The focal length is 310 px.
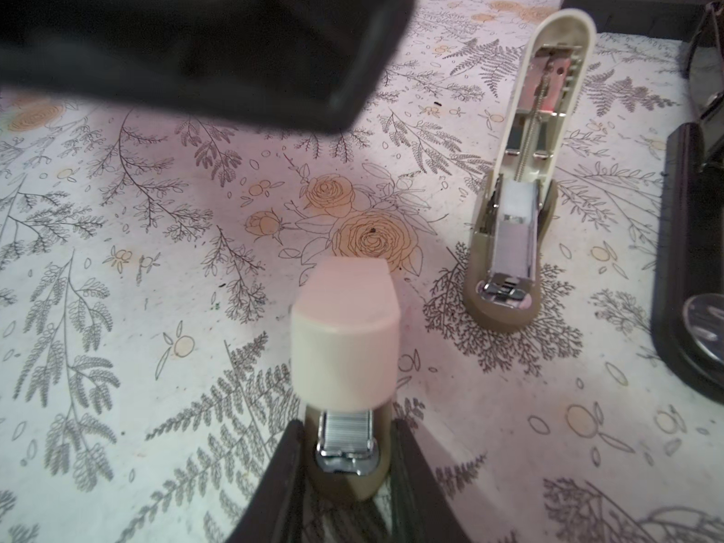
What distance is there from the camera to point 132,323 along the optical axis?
12.7cm

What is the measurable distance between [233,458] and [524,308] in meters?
0.112

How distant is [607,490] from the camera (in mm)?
94

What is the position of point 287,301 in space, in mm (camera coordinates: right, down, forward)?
(-32, 12, 131)

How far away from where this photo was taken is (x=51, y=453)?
10.1cm

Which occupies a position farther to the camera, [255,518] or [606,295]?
[606,295]

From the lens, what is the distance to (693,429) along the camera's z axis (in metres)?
0.103

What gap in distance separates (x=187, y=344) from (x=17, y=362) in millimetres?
69

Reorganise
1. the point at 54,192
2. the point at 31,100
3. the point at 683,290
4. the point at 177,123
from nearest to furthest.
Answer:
the point at 683,290, the point at 54,192, the point at 177,123, the point at 31,100

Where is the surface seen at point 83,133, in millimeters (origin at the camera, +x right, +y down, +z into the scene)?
(-202, -94, 212)

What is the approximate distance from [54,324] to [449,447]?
166mm

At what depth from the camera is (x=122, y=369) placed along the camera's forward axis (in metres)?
0.117

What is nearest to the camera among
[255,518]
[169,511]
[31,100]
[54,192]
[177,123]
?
[255,518]

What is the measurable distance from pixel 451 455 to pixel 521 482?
2.0cm

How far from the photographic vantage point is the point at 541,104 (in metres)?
0.127

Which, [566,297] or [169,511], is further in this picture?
[566,297]

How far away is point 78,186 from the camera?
0.178 meters

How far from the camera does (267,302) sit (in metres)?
0.131

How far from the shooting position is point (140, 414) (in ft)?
0.352

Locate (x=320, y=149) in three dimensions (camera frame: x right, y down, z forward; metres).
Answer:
(-0.026, -0.072, 0.191)

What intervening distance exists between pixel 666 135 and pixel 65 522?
32.1cm

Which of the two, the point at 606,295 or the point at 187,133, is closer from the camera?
the point at 606,295

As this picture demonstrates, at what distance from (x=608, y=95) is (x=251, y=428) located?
0.931 feet
